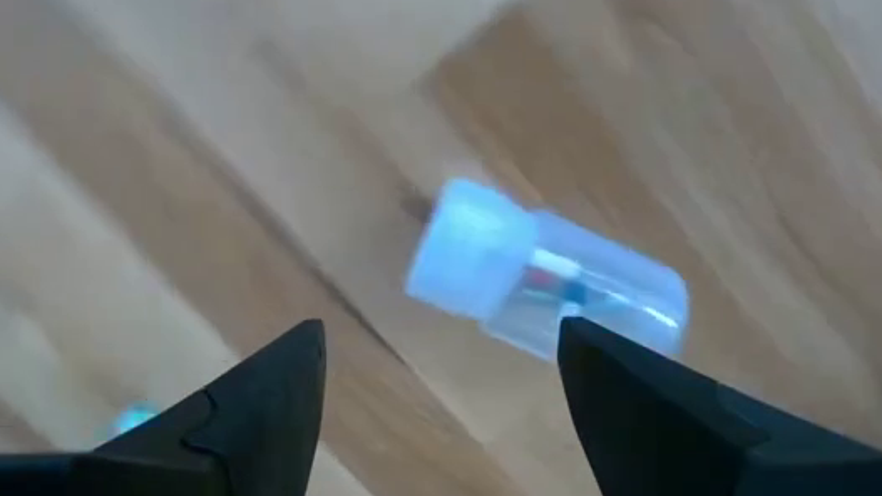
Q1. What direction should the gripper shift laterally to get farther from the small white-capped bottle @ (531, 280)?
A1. left

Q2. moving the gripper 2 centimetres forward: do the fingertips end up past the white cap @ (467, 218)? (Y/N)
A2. N.

